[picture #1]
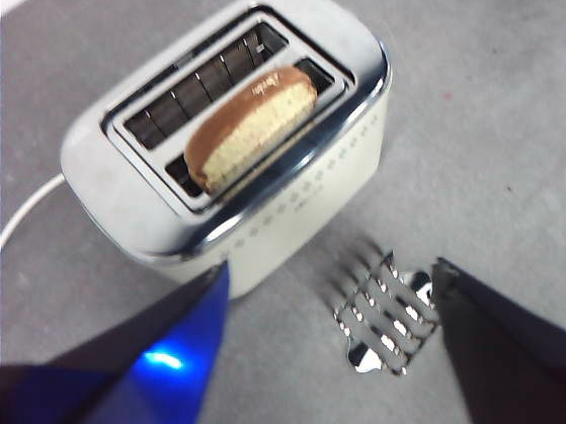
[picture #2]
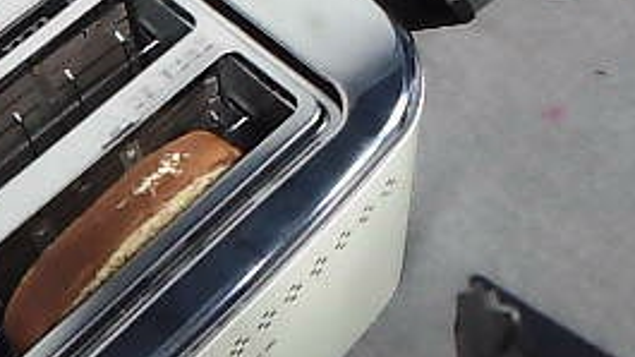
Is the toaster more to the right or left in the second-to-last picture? left
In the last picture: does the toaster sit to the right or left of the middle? left
